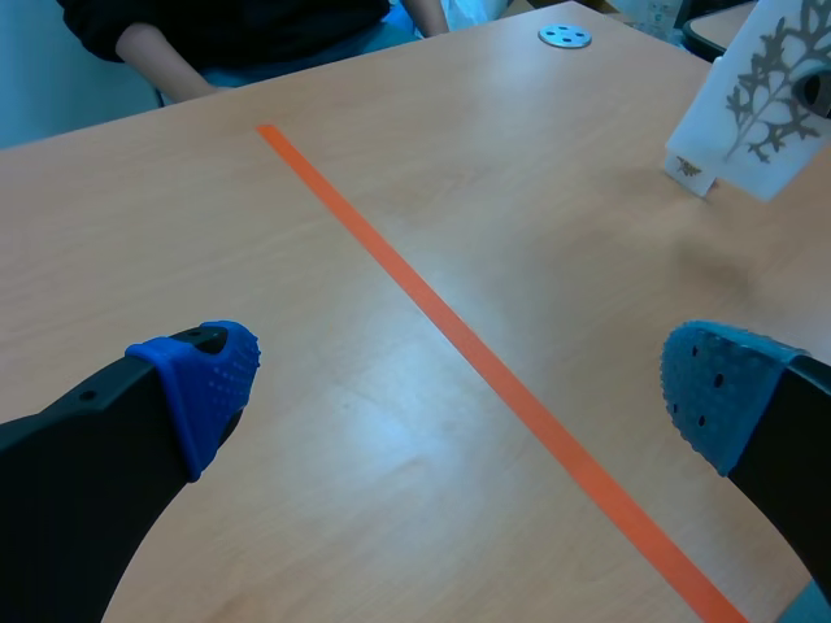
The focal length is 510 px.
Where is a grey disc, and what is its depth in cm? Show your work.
Pixel: (564, 36)
Endpoints: (539, 36), (591, 36)
Apparent span = 591 - 539 = 52 px
Real span ≈ 7.9 cm
Distance = focal length · real span / apparent span = 510 · 7.9 / 52 = 77.5 cm
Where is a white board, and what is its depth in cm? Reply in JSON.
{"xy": [766, 97], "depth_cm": 36.3}
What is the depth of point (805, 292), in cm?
43.0
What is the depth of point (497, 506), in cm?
30.6
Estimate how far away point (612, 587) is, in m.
0.279
